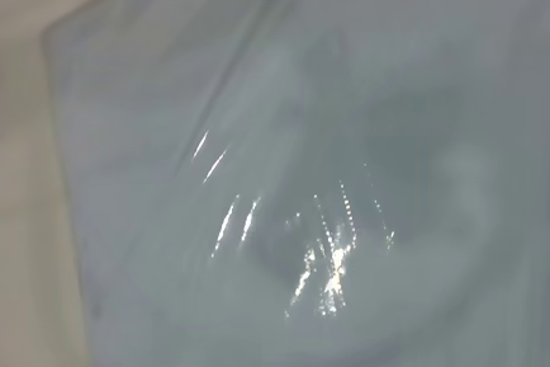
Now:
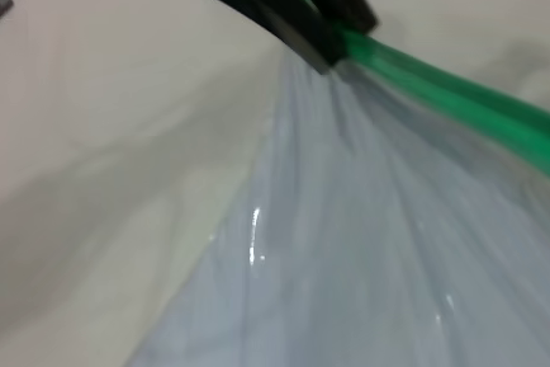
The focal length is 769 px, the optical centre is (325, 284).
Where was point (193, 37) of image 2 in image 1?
out of view
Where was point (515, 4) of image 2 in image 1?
out of view
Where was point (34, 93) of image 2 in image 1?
out of view
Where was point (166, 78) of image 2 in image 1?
out of view
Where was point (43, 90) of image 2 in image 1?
out of view
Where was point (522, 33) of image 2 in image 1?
out of view
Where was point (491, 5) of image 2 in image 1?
out of view
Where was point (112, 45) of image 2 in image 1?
out of view
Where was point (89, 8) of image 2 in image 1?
out of view
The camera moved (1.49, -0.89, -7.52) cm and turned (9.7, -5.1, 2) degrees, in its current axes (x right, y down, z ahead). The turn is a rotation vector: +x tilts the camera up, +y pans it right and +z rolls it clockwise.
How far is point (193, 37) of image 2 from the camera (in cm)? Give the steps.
In image 1: out of view, so can't triangulate
Estimated depth ≈ 46.8 cm
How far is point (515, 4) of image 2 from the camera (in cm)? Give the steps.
In image 1: out of view, so can't triangulate
Estimated depth ≈ 35.4 cm
